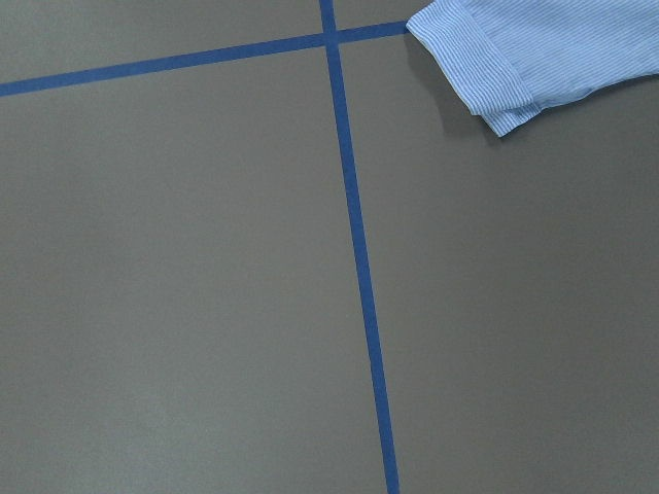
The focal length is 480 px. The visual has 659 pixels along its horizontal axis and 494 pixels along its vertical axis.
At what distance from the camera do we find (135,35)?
1.210ft

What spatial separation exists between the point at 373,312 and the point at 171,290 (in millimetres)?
159

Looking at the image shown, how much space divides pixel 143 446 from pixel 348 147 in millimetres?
287

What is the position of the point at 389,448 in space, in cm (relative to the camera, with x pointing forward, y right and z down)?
(37.6, 4.7, 15.6)

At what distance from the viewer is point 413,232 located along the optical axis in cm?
36.9

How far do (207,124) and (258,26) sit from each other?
0.084m

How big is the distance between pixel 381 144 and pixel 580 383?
24.0 cm

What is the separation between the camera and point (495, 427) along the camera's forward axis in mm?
373

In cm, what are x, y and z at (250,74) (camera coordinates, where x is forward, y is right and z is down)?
(36.7, -6.1, -13.5)

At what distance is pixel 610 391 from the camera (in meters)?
0.370

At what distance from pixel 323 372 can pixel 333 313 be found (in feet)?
0.154

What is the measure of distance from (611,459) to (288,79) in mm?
387

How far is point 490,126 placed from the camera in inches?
14.08

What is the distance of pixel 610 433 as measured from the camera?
0.371 m

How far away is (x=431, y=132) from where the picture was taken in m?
0.365

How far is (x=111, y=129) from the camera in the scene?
37.2 centimetres

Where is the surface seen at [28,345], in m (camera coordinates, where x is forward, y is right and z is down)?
(0.382, -0.241, 0.076)

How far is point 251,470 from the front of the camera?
38.1 cm
